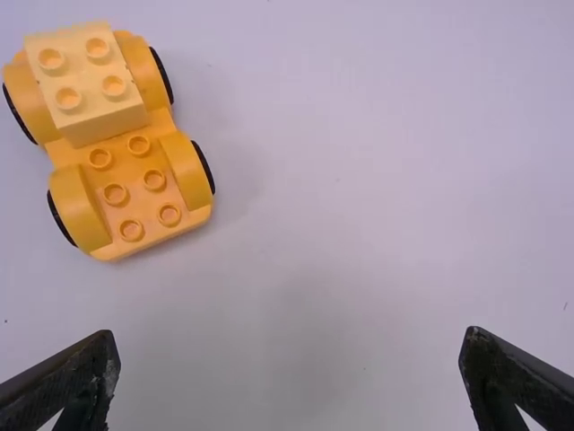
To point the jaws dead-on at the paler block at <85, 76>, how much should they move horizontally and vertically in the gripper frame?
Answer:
You'd move 7.7 cm left and 6.4 cm up.
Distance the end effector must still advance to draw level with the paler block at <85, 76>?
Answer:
6.9 cm along the approach axis.
